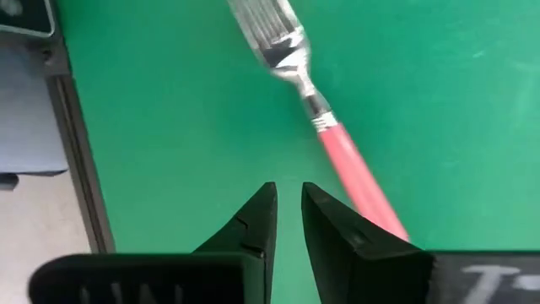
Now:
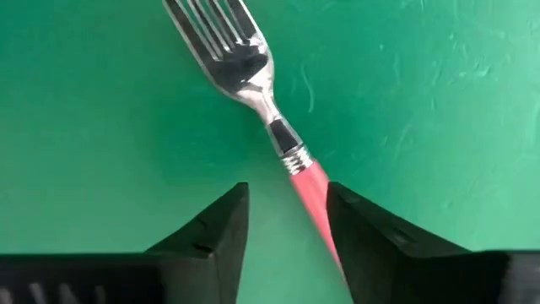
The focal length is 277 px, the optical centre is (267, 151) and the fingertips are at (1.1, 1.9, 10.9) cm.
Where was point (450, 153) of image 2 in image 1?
[451, 120]
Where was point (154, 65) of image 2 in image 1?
[222, 56]
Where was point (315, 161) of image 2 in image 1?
[340, 123]
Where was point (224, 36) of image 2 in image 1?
[275, 28]
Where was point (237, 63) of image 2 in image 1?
[282, 49]
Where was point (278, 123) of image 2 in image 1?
[311, 94]
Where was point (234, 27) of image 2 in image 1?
[283, 22]
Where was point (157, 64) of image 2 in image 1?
[224, 55]
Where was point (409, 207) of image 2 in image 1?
[415, 164]
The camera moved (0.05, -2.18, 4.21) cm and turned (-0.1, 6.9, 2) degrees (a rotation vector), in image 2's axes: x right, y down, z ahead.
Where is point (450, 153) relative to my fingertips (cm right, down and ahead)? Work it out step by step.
Match in image 1: (451, 120)
Lens distortion: small
With the camera's turn undone = (451, 120) rotated by (0.1, -6.9, -2) degrees = (405, 116)
Disparity in x = 405 - 450 = -45 px
Pixels from centre = 405 - 267 = 138 px
Depth = (focal length · move right - pixels from centre · move ahead) / disparity = (277 · 0.05 - 138 · 4.21) / (-45) = (13.85 - 580.98) / (-45) = -567.13 / (-45) = 12.6 cm
Right of the camera = (x - centre x) · depth / focal length = (450 - 267) · 12.6 / 277 = 8.3 cm
Down from the camera = (y - centre y) · depth / focal length = (153 - 151) · 12.6 / 277 = 0.1 cm
From the fingertips = (right, down, depth) - fingertips = (8.3, 0.1, 12.6) - (1.1, 1.9, 10.9) = (7.2, -1.8, 1.7) cm
Would the fingertips close on that exact spot? no
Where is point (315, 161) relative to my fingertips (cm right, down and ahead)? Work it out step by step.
Match in image 1: (340, 123)
Lens distortion: small
With the camera's turn undone = (340, 123) rotated by (0.1, -6.9, -2) degrees = (304, 121)
Disparity in y = 121 - 161 = -40 px
Pixels from centre = 121 - 151 = -30 px
Depth = (focal length · move down - pixels from centre · move ahead) / disparity = (277 · (-2.18) - (-30) · 4.21) / (-40) = (-603.86 - (-126.3)) / (-40) = -477.56 / (-40) = 11.9 cm
Right of the camera = (x - centre x) · depth / focal length = (315 - 267) · 11.9 / 277 = 2.1 cm
Down from the camera = (y - centre y) · depth / focal length = (161 - 151) · 11.9 / 277 = 0.4 cm
From the fingertips = (right, down, depth) - fingertips = (2.1, 0.4, 11.9) - (1.1, 1.9, 10.9) = (1.0, -1.5, 1.0) cm
Would the fingertips close on that exact spot? maybe
